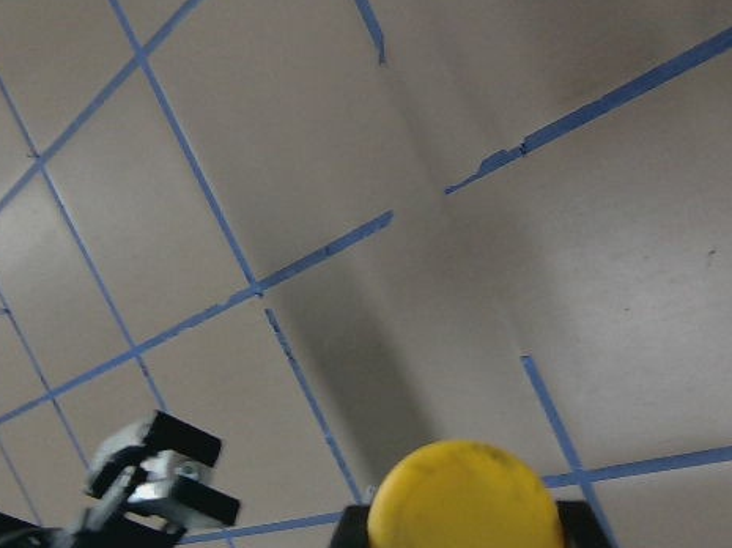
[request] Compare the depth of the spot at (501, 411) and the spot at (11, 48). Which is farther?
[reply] spot at (11, 48)
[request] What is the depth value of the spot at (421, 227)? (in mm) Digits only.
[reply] 556
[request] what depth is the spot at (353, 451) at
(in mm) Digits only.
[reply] 682
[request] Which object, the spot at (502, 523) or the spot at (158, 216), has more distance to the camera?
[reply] spot at (158, 216)
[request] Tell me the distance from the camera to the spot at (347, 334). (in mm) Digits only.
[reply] 639
